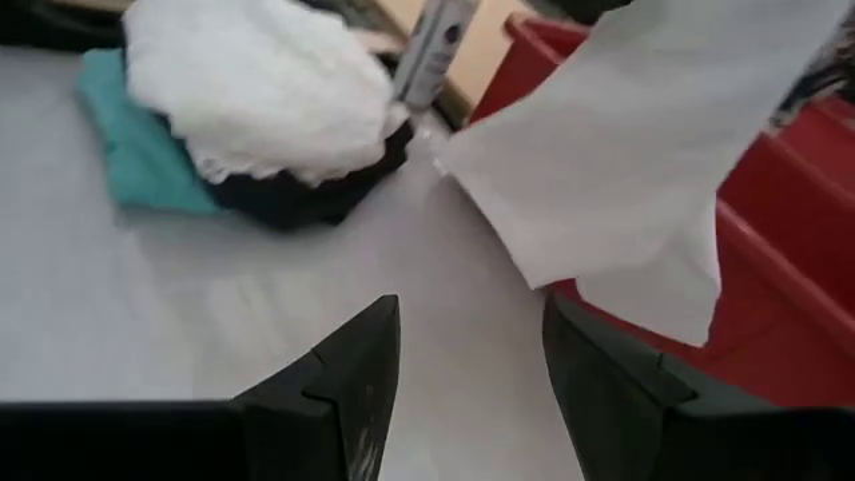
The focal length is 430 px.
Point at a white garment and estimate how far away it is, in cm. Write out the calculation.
Location: (265, 82)
Endpoints: (130, 90), (392, 90)
Apparent size = 392 - 130 = 262 px
True size ≈ 23.4 cm
Distance from the camera = focal length · true size / apparent size = 430 · 23.4 / 262 = 38.4 cm
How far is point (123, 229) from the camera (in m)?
0.36
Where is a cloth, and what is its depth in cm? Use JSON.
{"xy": [152, 179], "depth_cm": 36.9}
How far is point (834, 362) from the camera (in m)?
0.33
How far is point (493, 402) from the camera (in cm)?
41.5
